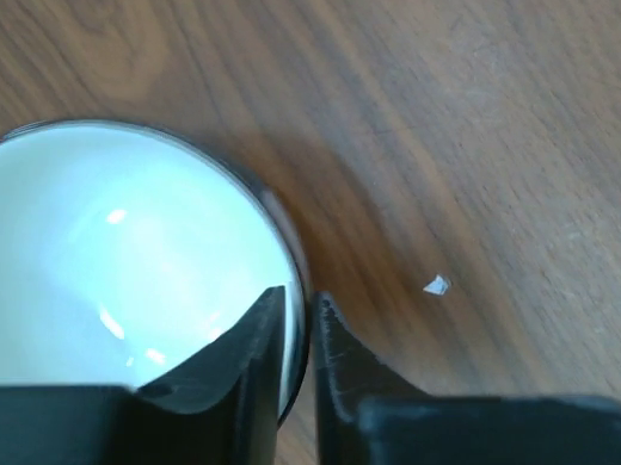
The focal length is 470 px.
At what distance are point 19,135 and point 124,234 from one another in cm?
5.0

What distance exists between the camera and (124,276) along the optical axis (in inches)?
7.24

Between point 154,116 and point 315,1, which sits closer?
point 315,1

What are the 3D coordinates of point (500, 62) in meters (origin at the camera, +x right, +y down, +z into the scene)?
(0.065, -0.058, 0.156)

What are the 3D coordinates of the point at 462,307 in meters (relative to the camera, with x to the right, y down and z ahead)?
(0.055, 0.027, 0.167)

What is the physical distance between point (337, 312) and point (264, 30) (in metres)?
0.114

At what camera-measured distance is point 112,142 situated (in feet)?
0.513

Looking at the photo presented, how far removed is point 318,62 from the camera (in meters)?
0.173

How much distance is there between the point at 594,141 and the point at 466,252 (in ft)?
0.182

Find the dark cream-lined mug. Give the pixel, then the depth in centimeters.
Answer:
(88, 249), 18.1 centimeters

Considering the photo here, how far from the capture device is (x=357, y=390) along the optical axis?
75 mm

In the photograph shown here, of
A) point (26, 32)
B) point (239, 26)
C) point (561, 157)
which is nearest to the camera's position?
point (561, 157)

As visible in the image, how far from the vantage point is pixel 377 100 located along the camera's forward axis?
168mm

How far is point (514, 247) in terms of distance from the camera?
16.0 cm

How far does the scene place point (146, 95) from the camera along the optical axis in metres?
0.193

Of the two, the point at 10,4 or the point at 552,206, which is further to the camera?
the point at 10,4

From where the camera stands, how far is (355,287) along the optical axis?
17.8 cm

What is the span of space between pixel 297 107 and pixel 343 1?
0.041 metres
